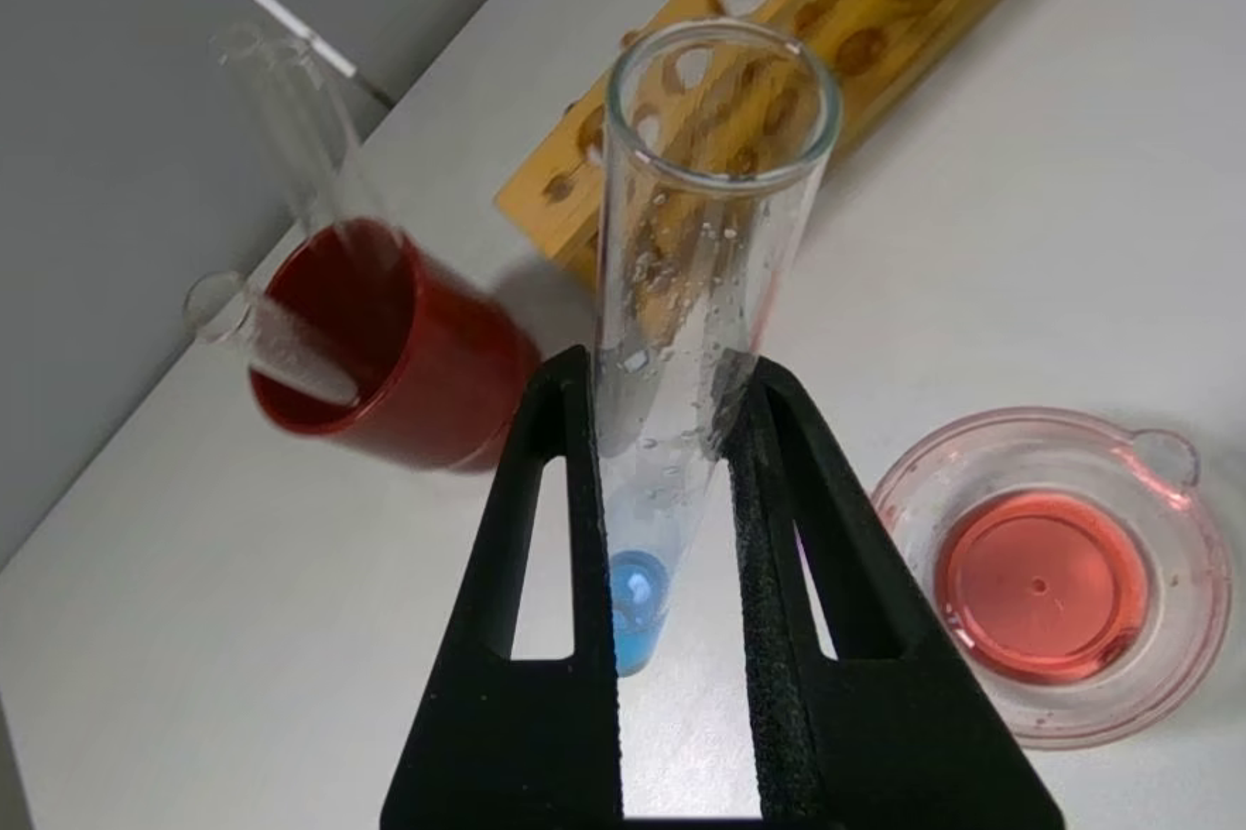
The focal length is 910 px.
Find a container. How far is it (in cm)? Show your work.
Position in the image: (1190, 616)
Endpoints: (1002, 408), (1186, 703)
Apparent size = sqrt((1186 - 1002)^2 + (703 - 408)^2) = 348 px
Actual size: about 9.2 cm
Distance from the camera = focal length * actual size / apparent size = 910 * 9.2 / 348 = 24.1 cm
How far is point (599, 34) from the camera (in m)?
0.41
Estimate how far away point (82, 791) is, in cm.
45.1
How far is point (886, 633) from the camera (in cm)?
8.6
